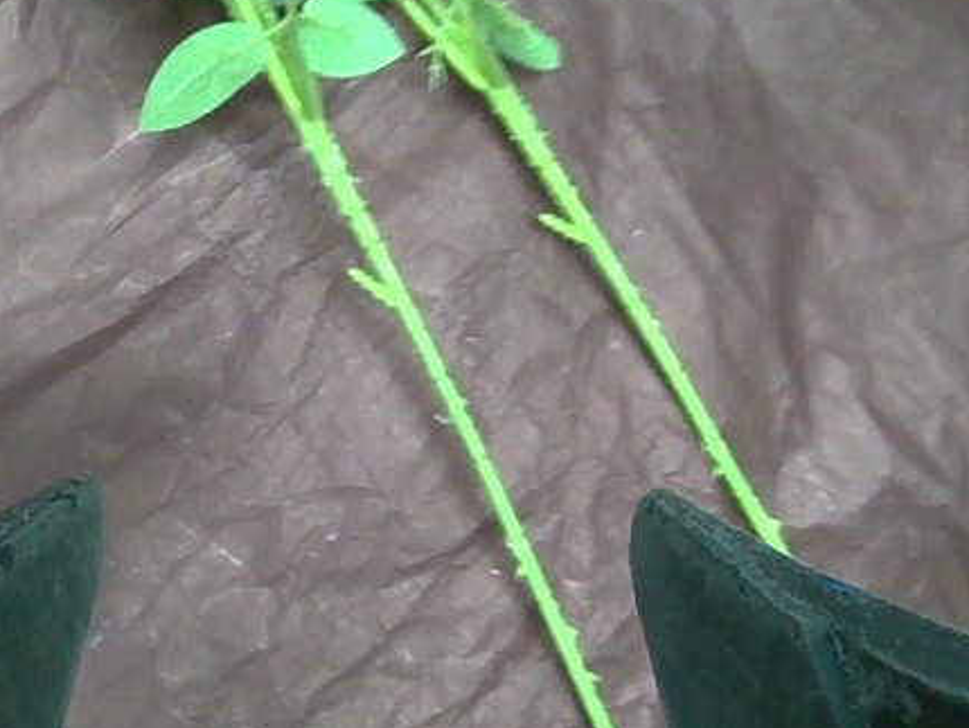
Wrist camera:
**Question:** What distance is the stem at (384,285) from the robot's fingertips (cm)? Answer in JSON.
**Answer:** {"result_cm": 11.2}

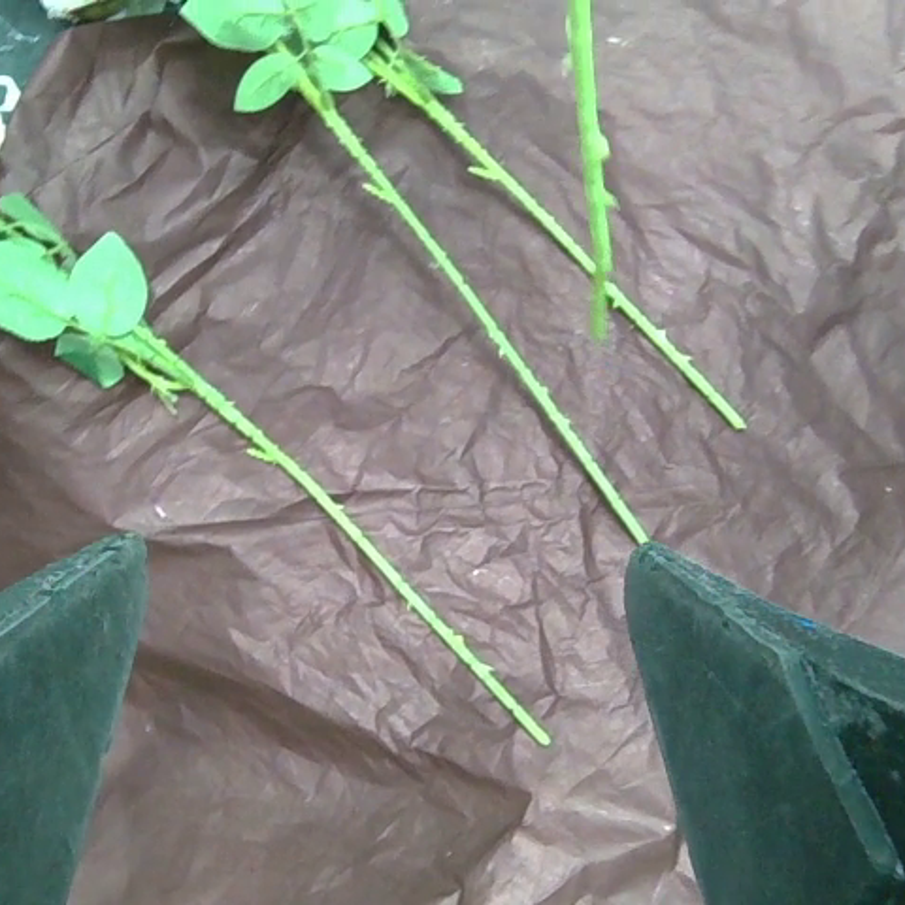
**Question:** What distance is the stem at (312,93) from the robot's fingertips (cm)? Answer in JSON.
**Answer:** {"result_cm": 28.8}

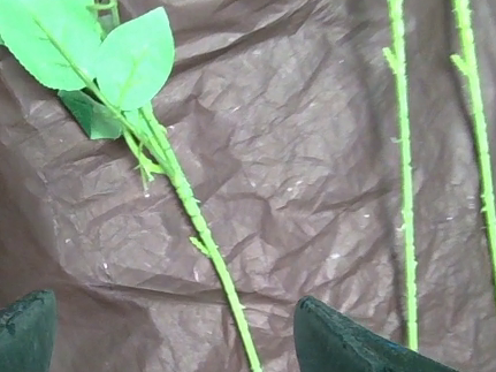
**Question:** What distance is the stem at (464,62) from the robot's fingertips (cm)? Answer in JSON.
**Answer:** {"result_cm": 23.9}

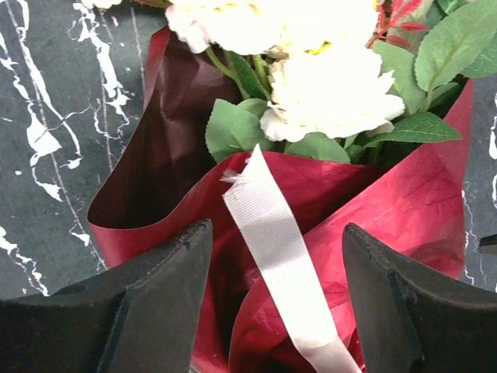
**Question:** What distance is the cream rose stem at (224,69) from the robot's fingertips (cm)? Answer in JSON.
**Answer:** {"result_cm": 9.3}

